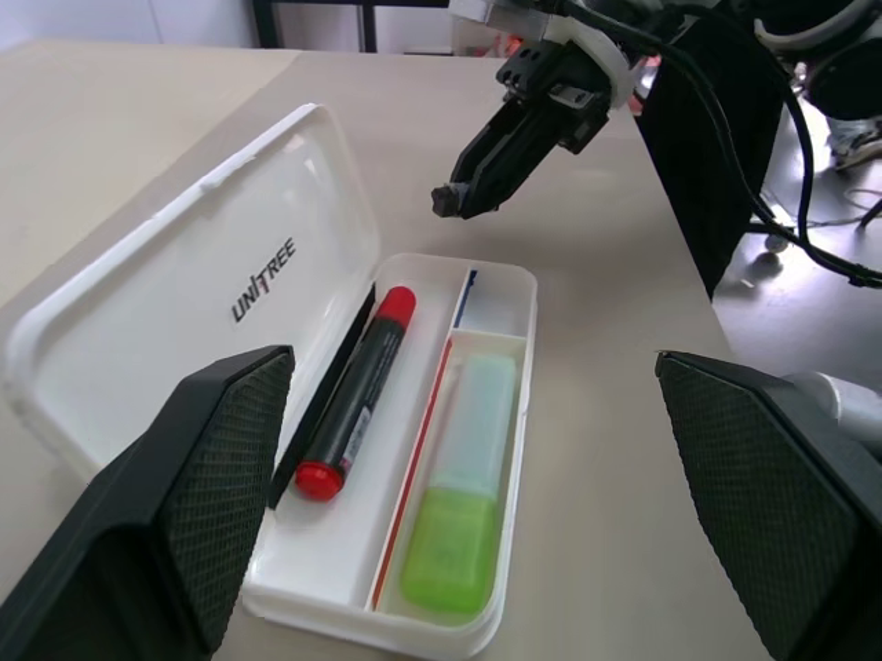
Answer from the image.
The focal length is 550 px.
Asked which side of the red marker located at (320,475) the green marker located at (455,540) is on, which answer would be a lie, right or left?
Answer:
left
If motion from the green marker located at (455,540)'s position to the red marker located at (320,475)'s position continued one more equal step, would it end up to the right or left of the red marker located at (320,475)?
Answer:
left
